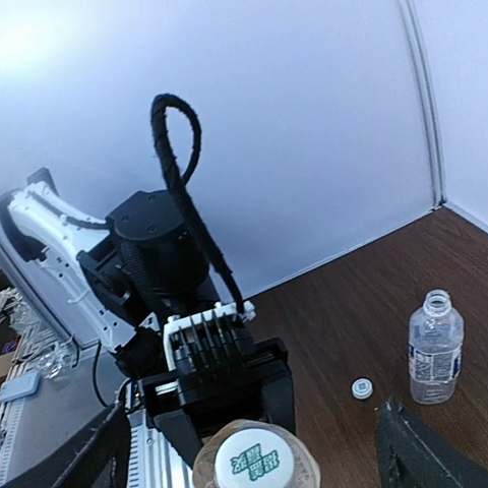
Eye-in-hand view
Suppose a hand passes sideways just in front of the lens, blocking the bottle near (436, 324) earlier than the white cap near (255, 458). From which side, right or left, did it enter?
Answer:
right
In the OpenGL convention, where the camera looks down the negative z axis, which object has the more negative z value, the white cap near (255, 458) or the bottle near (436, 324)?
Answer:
the bottle
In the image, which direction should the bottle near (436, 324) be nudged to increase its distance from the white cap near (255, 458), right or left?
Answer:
right
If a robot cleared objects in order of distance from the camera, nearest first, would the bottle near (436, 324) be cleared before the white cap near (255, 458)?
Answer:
no
